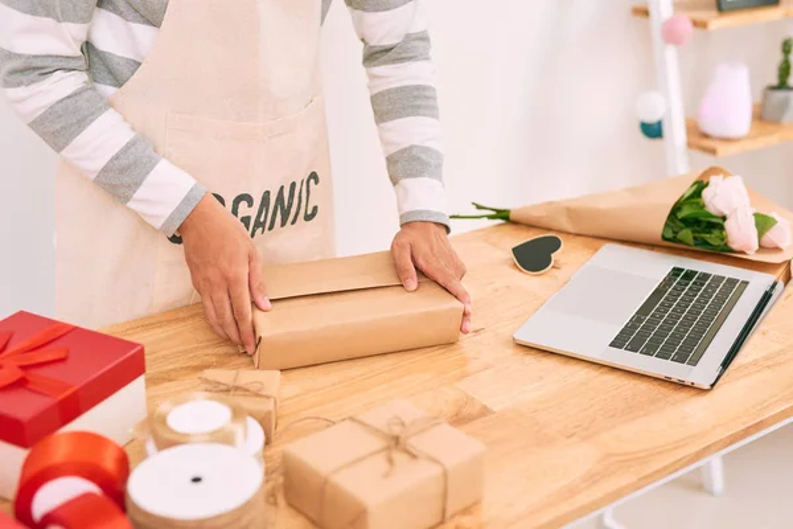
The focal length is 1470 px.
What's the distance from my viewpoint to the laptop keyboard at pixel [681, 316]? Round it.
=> around 1.8 meters
